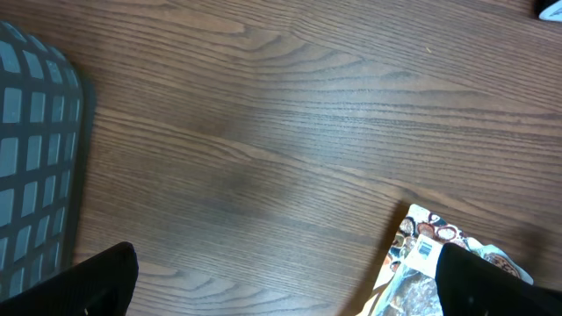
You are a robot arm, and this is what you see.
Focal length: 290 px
### quick check: the printed barcode left or right of the tool tip
right

